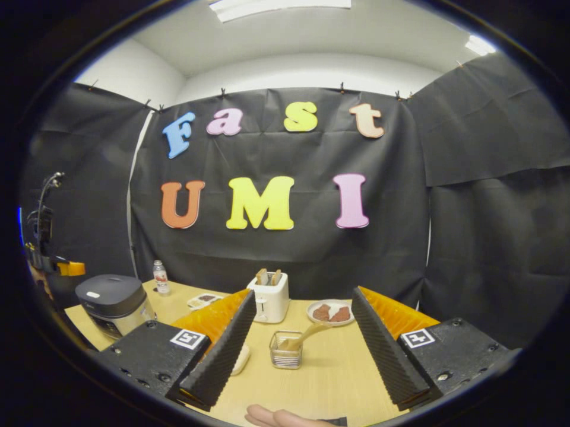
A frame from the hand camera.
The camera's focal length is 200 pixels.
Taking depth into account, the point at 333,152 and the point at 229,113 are 72.6 cm apart.
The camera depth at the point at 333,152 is 95.1 cm.
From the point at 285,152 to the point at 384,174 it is 55.0 cm.
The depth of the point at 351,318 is 57.2 cm.
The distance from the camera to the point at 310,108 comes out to 100.0 cm.
